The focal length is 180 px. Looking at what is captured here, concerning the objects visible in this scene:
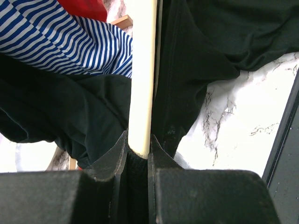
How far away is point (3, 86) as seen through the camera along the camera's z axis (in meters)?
0.24

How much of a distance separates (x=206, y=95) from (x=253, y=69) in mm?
81

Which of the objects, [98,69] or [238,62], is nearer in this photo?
[238,62]

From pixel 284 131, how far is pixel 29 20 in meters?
0.38

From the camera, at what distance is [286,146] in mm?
252

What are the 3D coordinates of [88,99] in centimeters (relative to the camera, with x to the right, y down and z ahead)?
(-10.5, -2.5, 30.8)

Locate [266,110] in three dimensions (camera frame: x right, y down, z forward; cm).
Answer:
(17.4, -0.6, 27.2)

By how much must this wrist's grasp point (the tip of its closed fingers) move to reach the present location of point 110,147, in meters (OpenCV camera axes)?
(-0.063, 0.039, 0.172)

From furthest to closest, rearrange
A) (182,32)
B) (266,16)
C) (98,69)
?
(98,69)
(266,16)
(182,32)

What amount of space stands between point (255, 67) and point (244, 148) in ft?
0.41

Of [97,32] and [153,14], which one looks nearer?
[153,14]

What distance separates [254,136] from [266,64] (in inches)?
4.53

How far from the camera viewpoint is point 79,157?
1.141 feet

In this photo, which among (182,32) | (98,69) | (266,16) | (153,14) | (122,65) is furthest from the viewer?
(122,65)

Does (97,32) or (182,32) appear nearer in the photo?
(182,32)

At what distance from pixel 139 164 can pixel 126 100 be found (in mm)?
252

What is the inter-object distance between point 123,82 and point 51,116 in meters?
0.14

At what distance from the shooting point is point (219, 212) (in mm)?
30

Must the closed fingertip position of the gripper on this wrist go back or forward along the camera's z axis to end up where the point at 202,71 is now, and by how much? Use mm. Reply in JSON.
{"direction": "forward", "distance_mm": 81}

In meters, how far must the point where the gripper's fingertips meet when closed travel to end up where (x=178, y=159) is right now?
0.19

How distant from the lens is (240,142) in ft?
0.92

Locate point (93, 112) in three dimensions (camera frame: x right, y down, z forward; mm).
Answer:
(-96, -3, 307)

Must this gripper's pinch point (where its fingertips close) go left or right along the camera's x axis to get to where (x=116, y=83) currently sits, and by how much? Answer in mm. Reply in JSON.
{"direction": "left", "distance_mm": 56}

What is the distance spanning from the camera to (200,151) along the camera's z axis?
0.30 metres

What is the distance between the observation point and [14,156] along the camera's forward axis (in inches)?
19.66

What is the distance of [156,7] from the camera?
0.342 ft

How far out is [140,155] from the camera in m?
0.10
